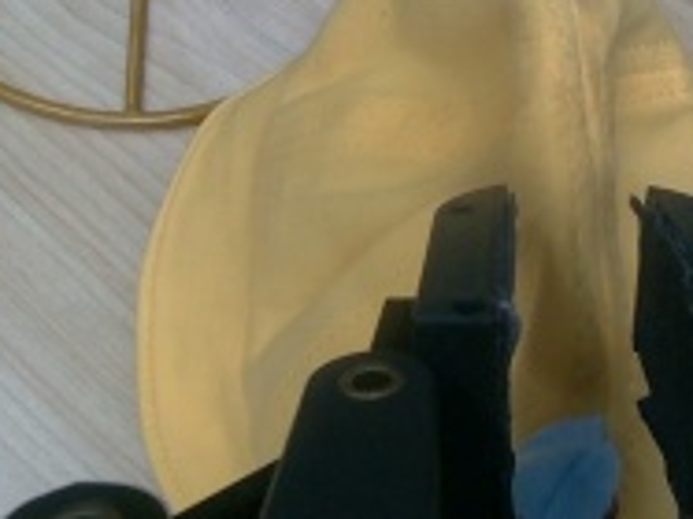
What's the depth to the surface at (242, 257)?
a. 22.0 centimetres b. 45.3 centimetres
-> a. 22.0 centimetres
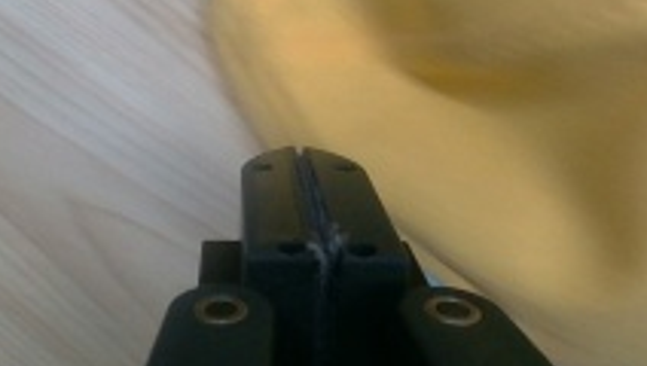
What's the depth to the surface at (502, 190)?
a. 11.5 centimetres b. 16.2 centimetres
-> b. 16.2 centimetres
